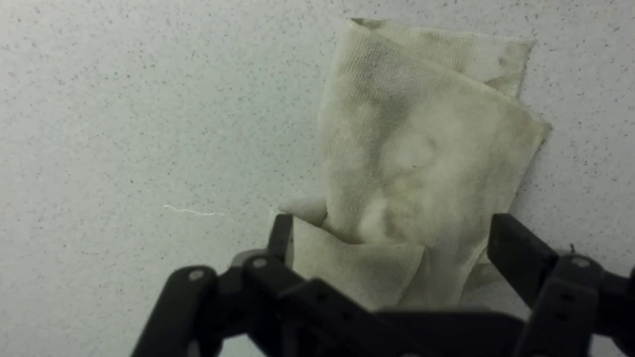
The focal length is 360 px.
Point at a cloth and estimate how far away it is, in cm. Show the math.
Pixel: (430, 134)
Edge pixels: (318, 128), (513, 197)
Span in the image = √((513 − 318)² + (197 − 128)²) = 207 px
Actual span ≈ 14.0 cm
Distance = focal length × actual span / span in the image = 360 × 14.0 / 207 = 24.3 cm
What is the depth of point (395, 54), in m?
0.243
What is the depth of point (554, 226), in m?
0.263
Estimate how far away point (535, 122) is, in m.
0.241
